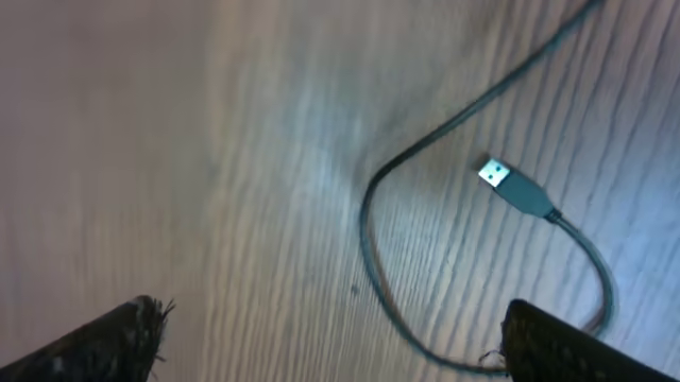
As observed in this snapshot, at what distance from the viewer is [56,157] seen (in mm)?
278

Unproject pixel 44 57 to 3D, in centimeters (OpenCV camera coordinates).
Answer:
(-22.3, -10.0, 26.0)

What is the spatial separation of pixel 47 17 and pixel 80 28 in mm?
30

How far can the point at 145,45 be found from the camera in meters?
0.236

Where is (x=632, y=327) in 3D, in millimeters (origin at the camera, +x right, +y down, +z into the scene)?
(169, 79, 196)

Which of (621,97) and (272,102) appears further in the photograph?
(272,102)

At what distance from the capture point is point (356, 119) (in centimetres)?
21.0

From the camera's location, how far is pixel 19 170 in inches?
11.49

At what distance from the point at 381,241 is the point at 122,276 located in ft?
0.730

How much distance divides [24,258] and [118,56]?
217mm

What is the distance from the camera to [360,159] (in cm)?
21.5

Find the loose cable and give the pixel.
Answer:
(366, 233)

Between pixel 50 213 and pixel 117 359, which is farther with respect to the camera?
pixel 50 213

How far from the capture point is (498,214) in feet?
0.659

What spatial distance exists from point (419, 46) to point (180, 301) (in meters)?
0.257

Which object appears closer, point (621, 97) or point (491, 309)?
point (621, 97)

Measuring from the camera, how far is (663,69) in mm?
167

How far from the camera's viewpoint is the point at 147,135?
0.251 metres
